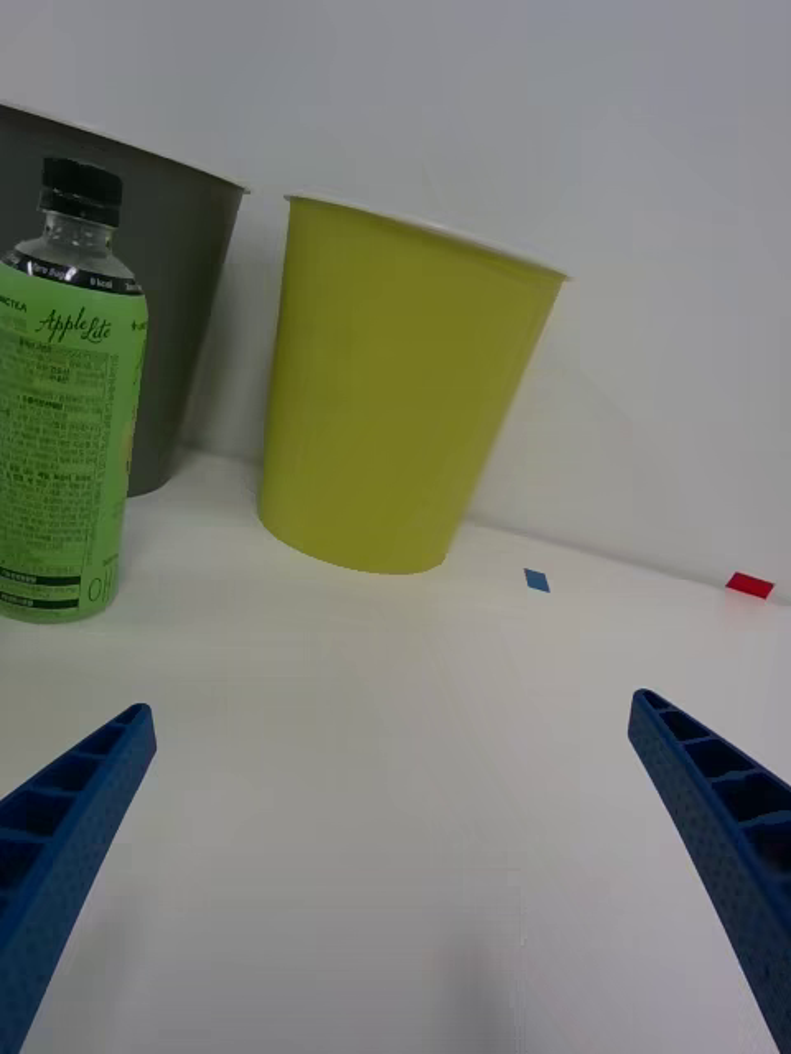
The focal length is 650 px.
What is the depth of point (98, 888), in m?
0.203
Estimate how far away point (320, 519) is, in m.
0.454
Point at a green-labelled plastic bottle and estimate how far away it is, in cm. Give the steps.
Location: (73, 335)
Edges: (73, 160), (73, 620)
Size in pixels = 620 - 160 = 460 px
Actual size: about 20.5 cm
Distance = focal length * actual size / size in pixels = 650 * 20.5 / 460 = 29.0 cm
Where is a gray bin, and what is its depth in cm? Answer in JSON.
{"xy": [173, 233], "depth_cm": 39.7}
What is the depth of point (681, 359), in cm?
56.5
